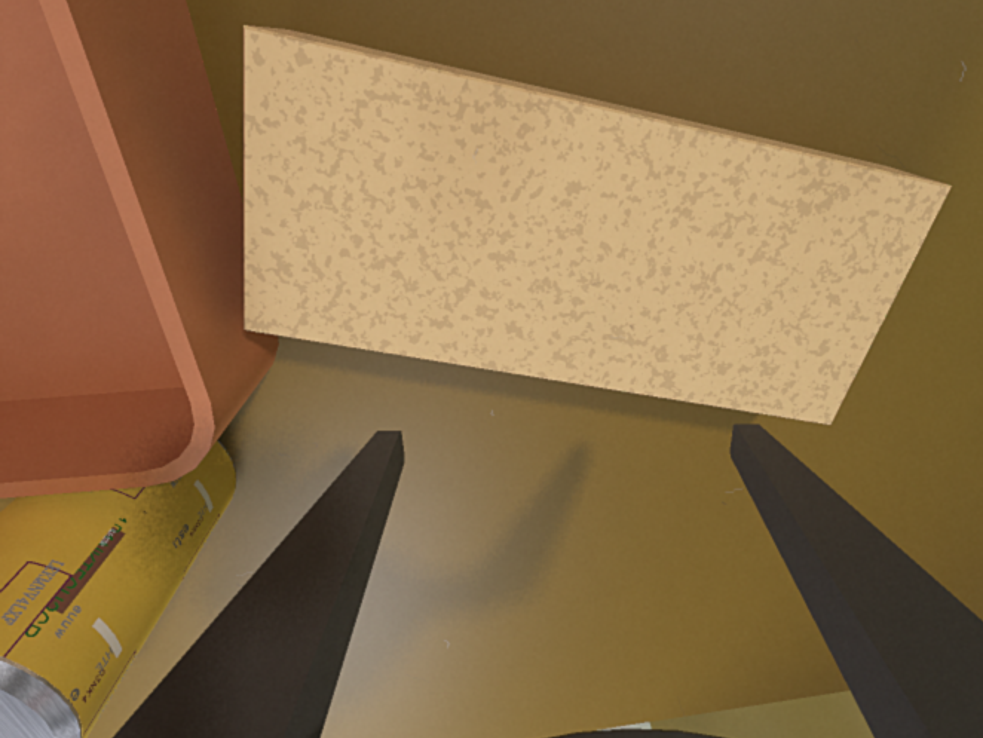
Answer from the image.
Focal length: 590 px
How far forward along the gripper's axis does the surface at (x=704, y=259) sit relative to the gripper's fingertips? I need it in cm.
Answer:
4.2 cm.
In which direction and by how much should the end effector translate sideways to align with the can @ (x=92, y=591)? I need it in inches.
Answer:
Left: 5.9 in.
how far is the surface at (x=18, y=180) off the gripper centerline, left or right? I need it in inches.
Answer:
Left: 7.7 in.
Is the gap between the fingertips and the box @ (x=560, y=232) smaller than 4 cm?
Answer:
Nope.
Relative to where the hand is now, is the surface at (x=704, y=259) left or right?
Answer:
Right.
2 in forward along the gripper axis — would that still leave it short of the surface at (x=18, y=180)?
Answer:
Yep.
